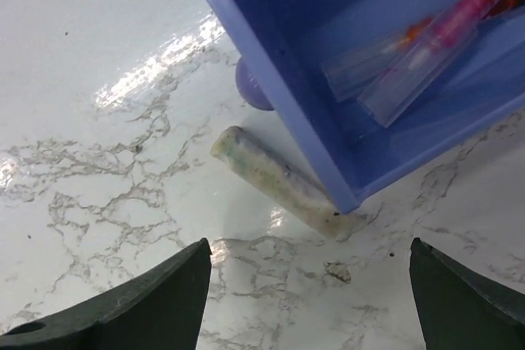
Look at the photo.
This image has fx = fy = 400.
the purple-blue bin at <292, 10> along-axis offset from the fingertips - 6 centimetres
